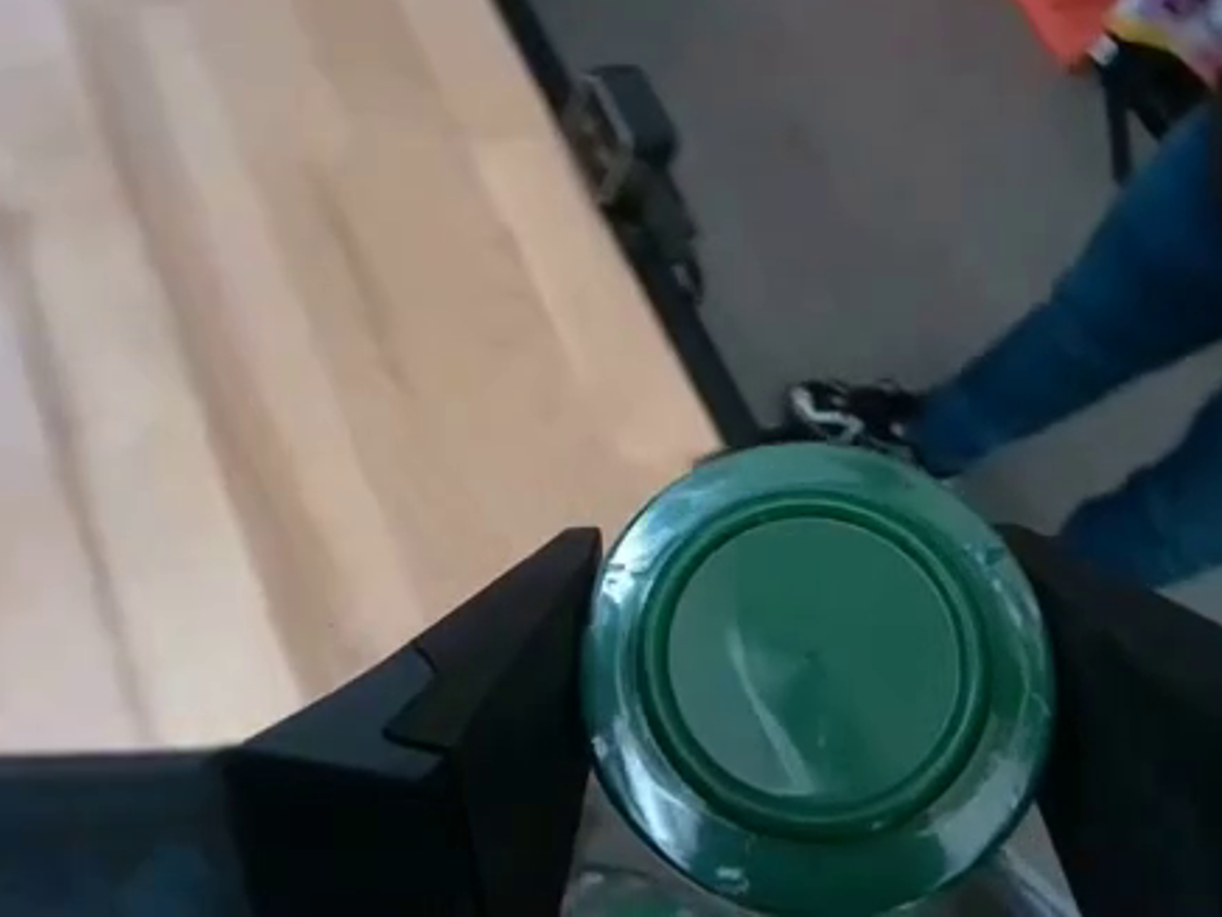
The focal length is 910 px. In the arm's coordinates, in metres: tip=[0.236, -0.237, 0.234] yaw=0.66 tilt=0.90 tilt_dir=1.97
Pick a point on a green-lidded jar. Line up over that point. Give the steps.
Green-lidded jar: at (817, 663)
Going straight down, the gripper lands at: (783, 580)
Error right in the image ≈ -0.007 m, after correcting for the viewing angle (in raw pixels, the point is right of the landing spot)
Error up in the image ≈ -0.015 m
Image right, in the arm's axes = (cos(yaw), sin(yaw)) = (cos(0.66), sin(0.66)) = (0.790, 0.613)
Image up, in the arm's axes = (-sin(yaw), cos(yaw)) = (-0.613, 0.790)
Move = error right × image right + error up × image up = -0.007 × (0.790, 0.613) + (-0.015) × (-0.613, 0.790) = (0.004, -0.016) m
Goal = tip + move = (0.236, -0.237) + (0.004, -0.016) = (0.240, -0.253) m
Length of the move = √(0.004² + (-0.016)²) = 0.016 m
Lined up before the move (within 0.02 m)? 0.016 < 0.02, so yes
